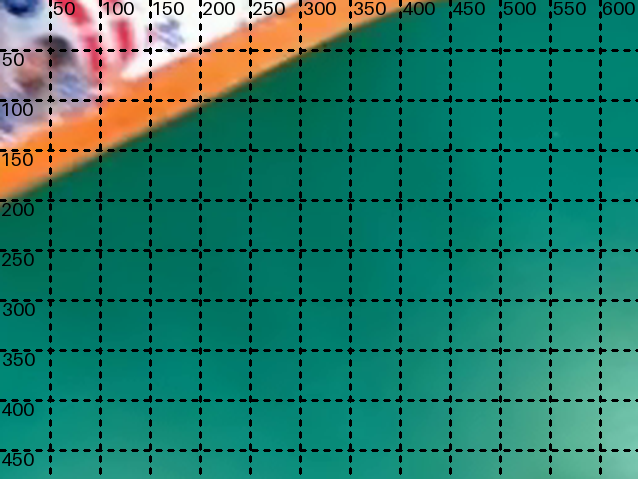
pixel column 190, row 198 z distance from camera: 23.2cm
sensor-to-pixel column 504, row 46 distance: 23.5cm
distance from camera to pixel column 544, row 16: 23.4cm
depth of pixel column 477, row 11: 22.8cm
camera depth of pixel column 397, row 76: 23.1cm
